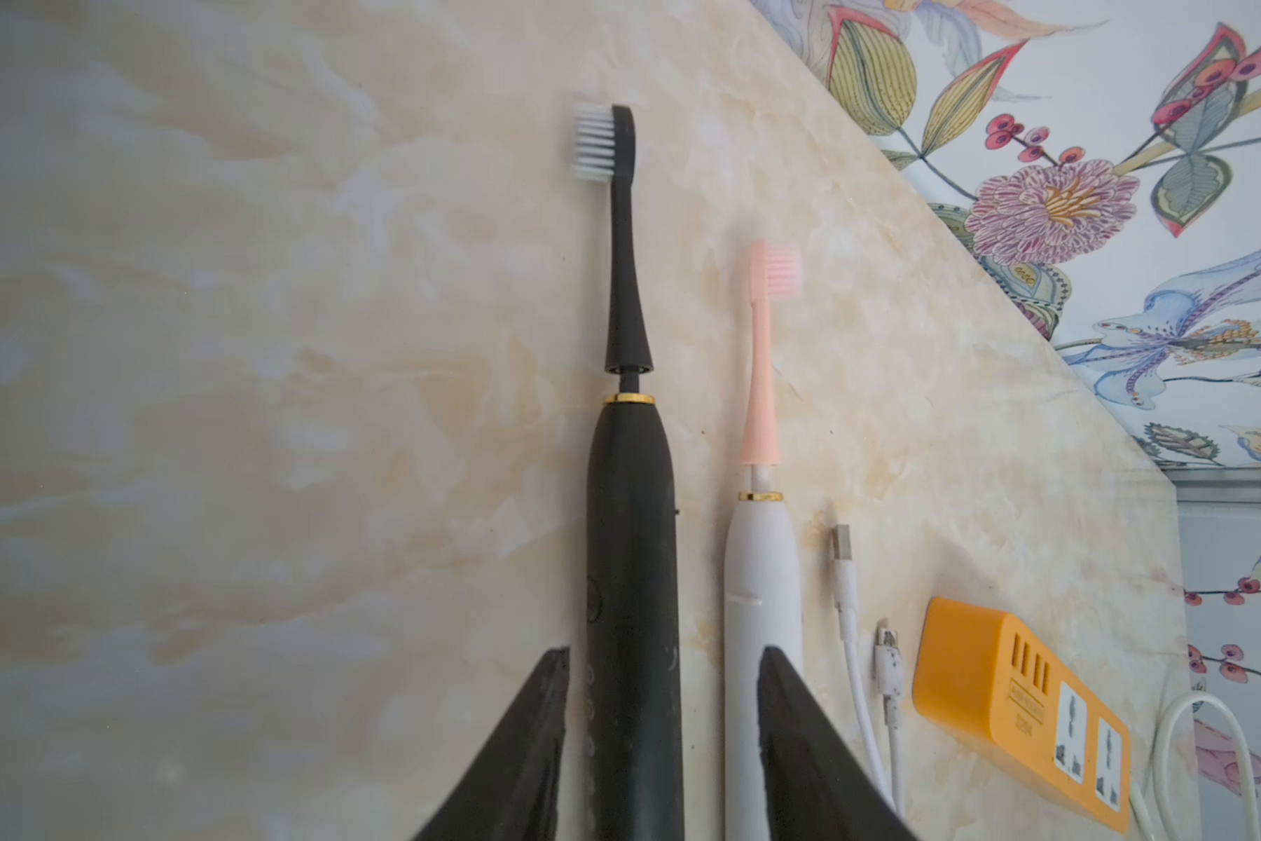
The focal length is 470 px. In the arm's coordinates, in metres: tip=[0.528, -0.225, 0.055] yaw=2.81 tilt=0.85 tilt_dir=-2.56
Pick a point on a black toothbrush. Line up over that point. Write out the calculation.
Black toothbrush: pixel (632, 527)
Where the gripper would land: (616, 650)
Gap right in the image ~ 0.003 m
Gap up in the image ~ 0.026 m
Image right, in the arm's axes = (cos(yaw), sin(yaw)) = (cos(2.81), sin(2.81)) = (-0.946, 0.326)
Image up, in the arm's axes = (-sin(yaw), cos(yaw)) = (-0.326, -0.946)
Move = gap right * image right + gap up * image up = 0.003 * (-0.946, 0.326) + 0.026 * (-0.326, -0.946) = (-0.011, -0.024) m
New position = tip + move = (0.528, -0.225) + (-0.011, -0.024) = (0.517, -0.249) m
Distance to move = sqrt((-0.011)**2 + (-0.024)**2) = 0.026 m
Lined up before the move (within 0.02 m)? 0.026 >= 0.02, so no
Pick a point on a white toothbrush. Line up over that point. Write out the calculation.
White toothbrush: pixel (763, 603)
Where the gripper would land: (616, 650)
Gap right in the image ~ 0.048 m
Gap up in the image ~ 0.005 m
Image right, in the arm's axes = (cos(yaw), sin(yaw)) = (cos(2.81), sin(2.81)) = (-0.946, 0.326)
Image up, in the arm's axes = (-sin(yaw), cos(yaw)) = (-0.326, -0.946)
Move = gap right * image right + gap up * image up = 0.048 * (-0.946, 0.326) + 0.005 * (-0.326, -0.946) = (-0.047, 0.011) m
New position = tip + move = (0.528, -0.225) + (-0.047, 0.011) = (0.481, -0.214) m
Distance to move = sqrt((-0.047)**2 + 0.011**2) = 0.048 m
Lined up before the move (within 0.02 m)? 0.048 >= 0.02, so no
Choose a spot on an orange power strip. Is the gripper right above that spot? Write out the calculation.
Orange power strip: pixel (992, 687)
Where the gripper would land: (616, 650)
Gap right in the image ~ 0.159 m
Gap up in the image ~ -0.036 m
Image right, in the arm's axes = (cos(yaw), sin(yaw)) = (cos(2.81), sin(2.81)) = (-0.946, 0.326)
Image up, in the arm's axes = (-sin(yaw), cos(yaw)) = (-0.326, -0.946)
Move = gap right * image right + gap up * image up = 0.159 * (-0.946, 0.326) + (-0.036) * (-0.326, -0.946) = (-0.139, 0.086) m
New position = tip + move = (0.528, -0.225) + (-0.139, 0.086) = (0.389, -0.139) m
Distance to move = sqrt((-0.139)**2 + 0.086**2) = 0.163 m
Lined up (within 0.02 m)? 0.163 >= 0.02, so no
